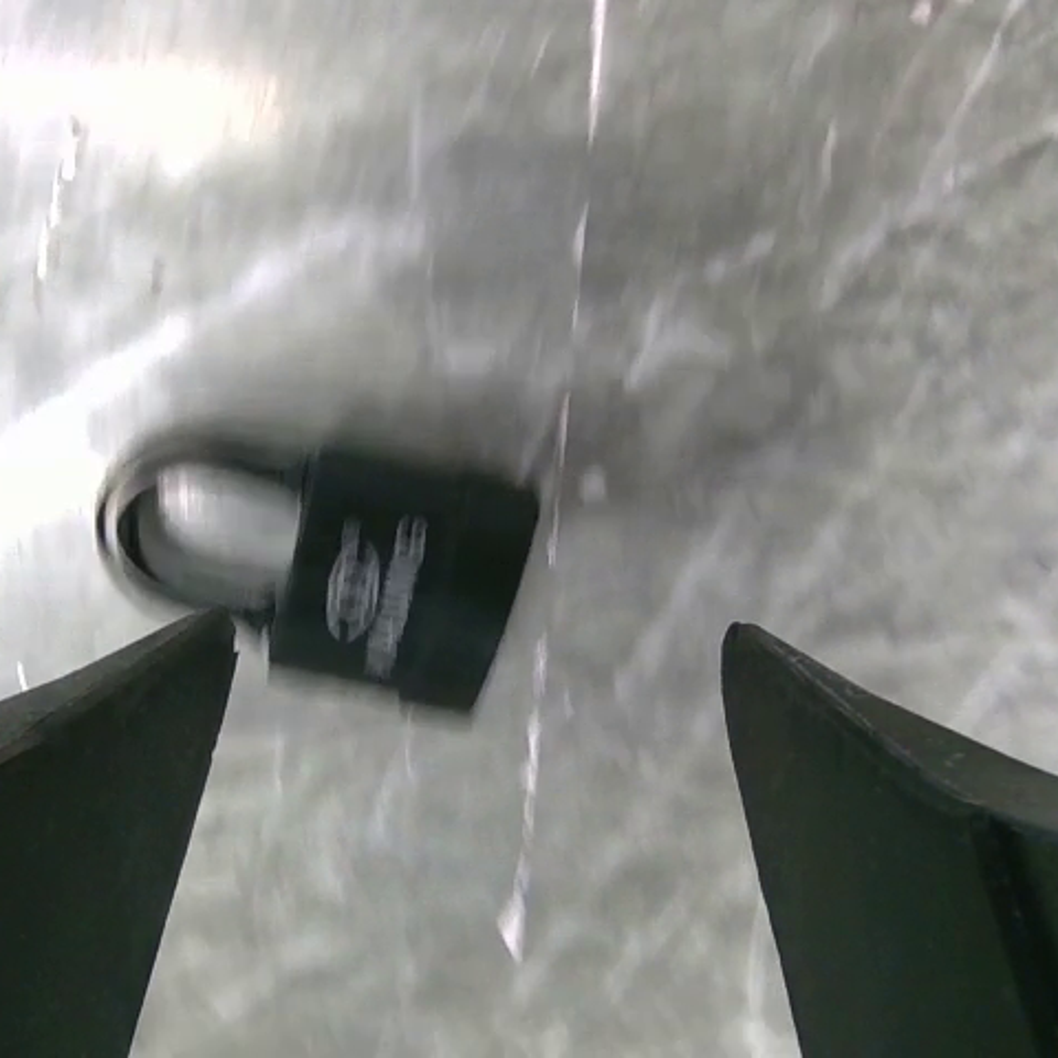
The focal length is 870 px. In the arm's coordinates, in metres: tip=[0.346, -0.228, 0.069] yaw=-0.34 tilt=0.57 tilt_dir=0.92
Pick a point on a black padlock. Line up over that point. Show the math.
Black padlock: at (408, 560)
Where the gripper would land: (452, 562)
Offset right in the image ~ -0.009 m
Offset up in the image ~ 0.001 m
Image right, in the arm's axes = (cos(yaw), sin(yaw)) = (cos(-0.34), sin(-0.34)) = (0.943, -0.333)
Image up, in the arm's axes = (-sin(yaw), cos(yaw)) = (0.333, 0.943)
Move = offset right * image right + offset up * image up = -0.009 * (0.943, -0.333) + 0.001 * (0.333, 0.943) = (-0.008, 0.004) m
Target = tip + move = (0.346, -0.228) + (-0.008, 0.004) = (0.338, -0.224) m
Length of the move = sqrt((-0.008)**2 + 0.004**2) = 0.009 m
Lined up to begin with (within 0.02 m)? 0.009 < 0.02, so yes
